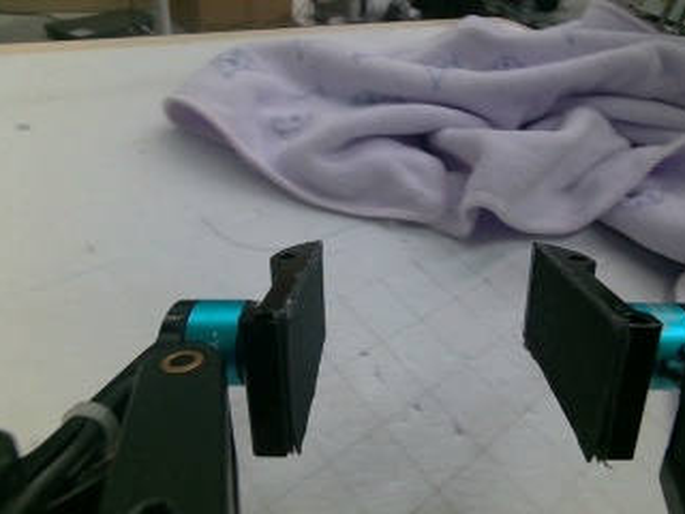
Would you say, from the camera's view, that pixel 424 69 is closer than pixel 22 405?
No

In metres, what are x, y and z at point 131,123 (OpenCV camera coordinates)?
(-0.110, -0.070, 0.252)

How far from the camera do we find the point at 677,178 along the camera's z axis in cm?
21.4

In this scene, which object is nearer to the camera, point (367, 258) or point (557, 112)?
point (367, 258)

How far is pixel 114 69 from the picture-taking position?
29.9 cm

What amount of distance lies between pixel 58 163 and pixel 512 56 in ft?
0.806

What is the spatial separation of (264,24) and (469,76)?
2332mm

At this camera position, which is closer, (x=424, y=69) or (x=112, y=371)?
(x=112, y=371)

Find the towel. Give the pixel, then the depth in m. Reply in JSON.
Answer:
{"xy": [527, 140], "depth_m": 0.214}

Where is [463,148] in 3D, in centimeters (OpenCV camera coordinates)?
(5.8, -5.2, 21.9)

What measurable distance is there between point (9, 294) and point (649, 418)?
0.218 meters

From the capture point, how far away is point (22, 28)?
6.281ft

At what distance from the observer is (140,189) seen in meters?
0.211

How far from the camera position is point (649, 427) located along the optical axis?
147 mm

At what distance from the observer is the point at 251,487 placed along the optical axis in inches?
4.81

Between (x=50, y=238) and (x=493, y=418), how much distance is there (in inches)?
6.75

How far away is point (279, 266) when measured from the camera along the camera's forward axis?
3.68 inches

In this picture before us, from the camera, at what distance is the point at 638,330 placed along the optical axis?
0.213 ft
